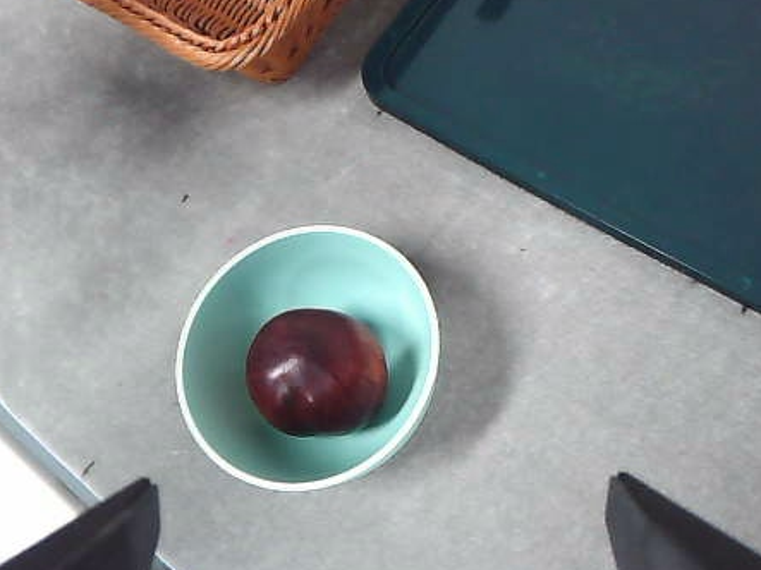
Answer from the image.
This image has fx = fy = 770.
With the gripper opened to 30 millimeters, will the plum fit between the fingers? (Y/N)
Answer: N
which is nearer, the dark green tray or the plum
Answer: The plum
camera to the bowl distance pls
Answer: Around 376 millimeters
